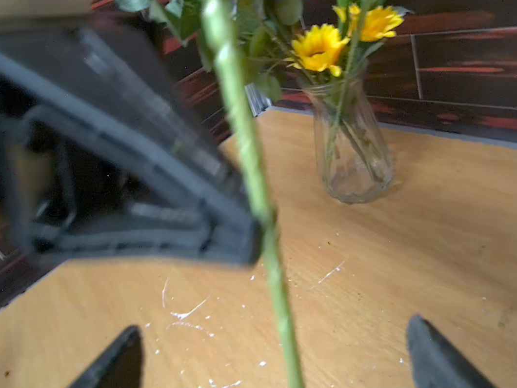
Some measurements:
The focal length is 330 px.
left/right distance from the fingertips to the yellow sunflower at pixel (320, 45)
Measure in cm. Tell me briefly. Something like 5.8 cm right.
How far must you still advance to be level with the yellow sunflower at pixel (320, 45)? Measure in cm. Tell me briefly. About 34.6 cm along the axis.
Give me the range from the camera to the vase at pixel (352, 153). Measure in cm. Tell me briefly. Approximately 44.4 cm.
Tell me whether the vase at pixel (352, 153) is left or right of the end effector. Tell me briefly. Right, as far as I can tell.
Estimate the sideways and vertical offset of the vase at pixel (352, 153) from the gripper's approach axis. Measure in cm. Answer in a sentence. Shift 11.0 cm right and 11.0 cm down.
